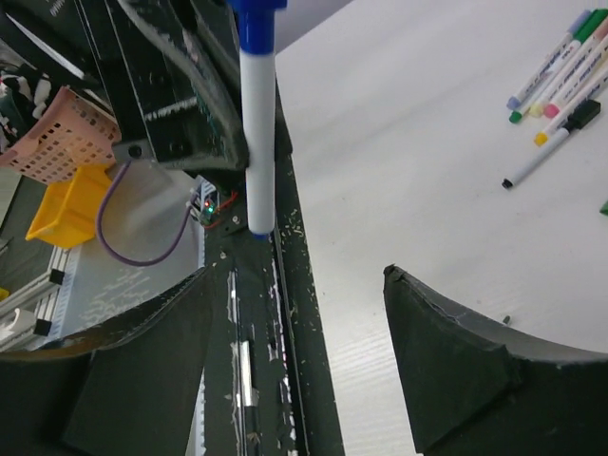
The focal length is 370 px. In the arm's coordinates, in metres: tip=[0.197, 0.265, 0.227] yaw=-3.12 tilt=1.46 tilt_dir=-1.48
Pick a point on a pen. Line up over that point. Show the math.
Pen: at (516, 100)
Going straight down, the gripper lands at: (435, 366)
Error right in the picture ≈ 0.129 m
Error up in the picture ≈ 0.240 m
Picture right, in the arm's axes = (cos(yaw), sin(yaw)) = (cos(-3.12), sin(-3.12)) = (-1.000, -0.022)
Picture up, in the arm's axes = (-sin(yaw), cos(yaw)) = (0.022, -1.000)
Move = error right × picture right + error up × picture up = 0.129 × (-1.000, -0.022) + 0.240 × (0.022, -1.000) = (-0.124, -0.243) m
Target = tip + move = (0.197, 0.265) + (-0.124, -0.243) = (0.073, 0.022) m
Distance to move = √((-0.124)² + (-0.243)²) = 0.273 m
Lined up before moving (within 0.02 m)? 0.273 ≥ 0.02, so no
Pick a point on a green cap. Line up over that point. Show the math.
Green cap: at (585, 28)
Going straight down, the gripper lands at: (435, 366)
Error right in the picture ≈ 0.205 m
Error up in the picture ≈ 0.296 m
Picture right, in the arm's axes = (cos(yaw), sin(yaw)) = (cos(-3.12), sin(-3.12)) = (-1.000, -0.022)
Picture up, in the arm's axes = (-sin(yaw), cos(yaw)) = (0.022, -1.000)
Move = error right × picture right + error up × picture up = 0.205 × (-1.000, -0.022) + 0.296 × (0.022, -1.000) = (-0.198, -0.301) m
Target = tip + move = (0.197, 0.265) + (-0.198, -0.301) = (-0.001, -0.036) m
Distance to move = √((-0.198)² + (-0.301)²) = 0.360 m
Lined up before moving (within 0.02 m)? 0.360 ≥ 0.02, so no
